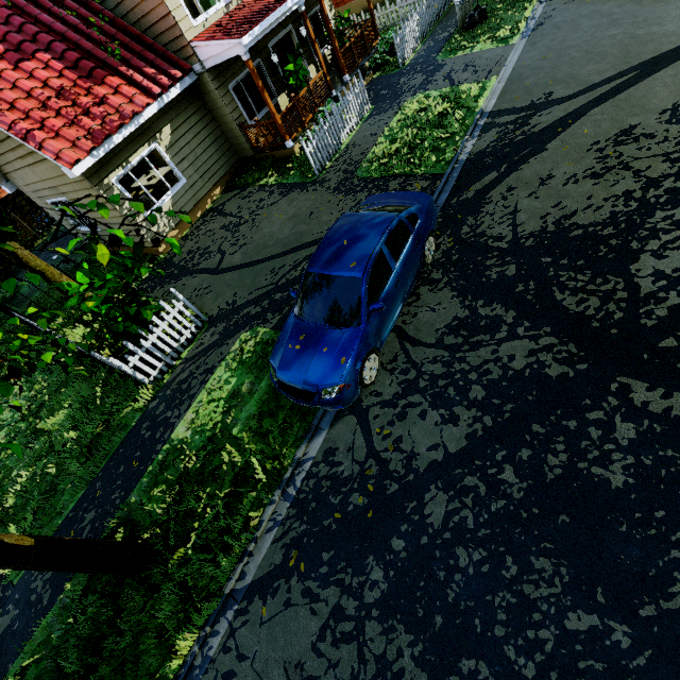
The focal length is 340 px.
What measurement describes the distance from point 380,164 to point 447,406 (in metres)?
7.62

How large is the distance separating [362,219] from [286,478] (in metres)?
4.52

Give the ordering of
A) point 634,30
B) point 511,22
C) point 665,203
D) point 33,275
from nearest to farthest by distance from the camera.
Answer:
point 33,275
point 665,203
point 634,30
point 511,22

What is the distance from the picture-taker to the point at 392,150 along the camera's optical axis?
9859mm

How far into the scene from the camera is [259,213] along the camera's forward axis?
1069cm

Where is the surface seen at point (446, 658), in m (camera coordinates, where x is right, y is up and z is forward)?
(1.09, -3.23, 3.46)

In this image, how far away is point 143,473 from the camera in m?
6.39

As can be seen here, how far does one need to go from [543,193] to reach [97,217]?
520 inches

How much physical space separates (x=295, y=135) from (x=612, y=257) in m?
10.9

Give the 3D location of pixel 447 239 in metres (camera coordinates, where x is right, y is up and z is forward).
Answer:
(2.22, 2.06, 6.99)

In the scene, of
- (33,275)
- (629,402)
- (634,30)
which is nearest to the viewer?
(33,275)

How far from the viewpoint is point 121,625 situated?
4746mm

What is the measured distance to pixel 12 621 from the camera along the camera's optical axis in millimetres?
5680

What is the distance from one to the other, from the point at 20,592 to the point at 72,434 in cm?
292

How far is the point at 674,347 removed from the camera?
426 centimetres

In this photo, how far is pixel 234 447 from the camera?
594 cm

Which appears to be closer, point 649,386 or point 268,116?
point 649,386

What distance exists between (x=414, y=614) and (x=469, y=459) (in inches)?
72.3

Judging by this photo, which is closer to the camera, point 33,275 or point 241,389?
point 33,275

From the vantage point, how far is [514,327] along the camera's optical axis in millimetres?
5262

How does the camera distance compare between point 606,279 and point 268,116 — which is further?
point 268,116

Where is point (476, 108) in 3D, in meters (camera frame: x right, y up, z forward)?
(3.86, 6.53, 9.60)

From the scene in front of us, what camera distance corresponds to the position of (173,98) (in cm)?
1104
